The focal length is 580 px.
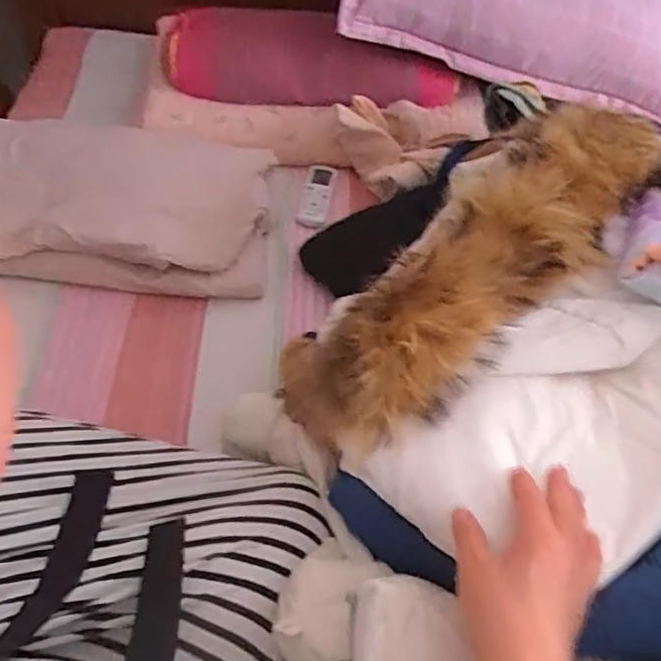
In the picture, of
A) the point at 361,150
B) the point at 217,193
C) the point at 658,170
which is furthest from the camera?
the point at 361,150

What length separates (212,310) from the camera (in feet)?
2.64

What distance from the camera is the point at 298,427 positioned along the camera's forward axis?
595 millimetres

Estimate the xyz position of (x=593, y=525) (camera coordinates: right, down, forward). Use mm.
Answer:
(195, 145, 415)

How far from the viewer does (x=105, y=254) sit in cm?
77.5

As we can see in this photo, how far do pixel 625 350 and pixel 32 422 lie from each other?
555 mm

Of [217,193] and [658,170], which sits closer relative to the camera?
[658,170]

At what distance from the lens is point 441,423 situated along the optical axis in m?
0.47

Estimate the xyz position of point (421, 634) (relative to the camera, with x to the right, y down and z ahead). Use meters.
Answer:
(0.059, 0.198, 0.372)

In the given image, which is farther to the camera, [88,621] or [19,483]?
[19,483]

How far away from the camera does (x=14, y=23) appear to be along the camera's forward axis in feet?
3.65

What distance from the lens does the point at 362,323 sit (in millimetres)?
518

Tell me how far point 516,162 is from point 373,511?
0.40 meters

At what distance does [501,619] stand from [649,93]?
38.64 inches

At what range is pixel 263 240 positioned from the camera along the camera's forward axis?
33.15 inches

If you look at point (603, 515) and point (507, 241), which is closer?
point (603, 515)

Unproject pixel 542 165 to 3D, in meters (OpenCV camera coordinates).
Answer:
(0.230, -0.180, 0.611)

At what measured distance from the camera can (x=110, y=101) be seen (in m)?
1.19

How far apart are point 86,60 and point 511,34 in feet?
2.58

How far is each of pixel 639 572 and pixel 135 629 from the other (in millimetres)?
368

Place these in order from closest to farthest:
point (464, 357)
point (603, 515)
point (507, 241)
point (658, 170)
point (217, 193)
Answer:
point (603, 515), point (464, 357), point (507, 241), point (658, 170), point (217, 193)

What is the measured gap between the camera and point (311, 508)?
0.53 metres

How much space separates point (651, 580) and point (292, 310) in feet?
1.85
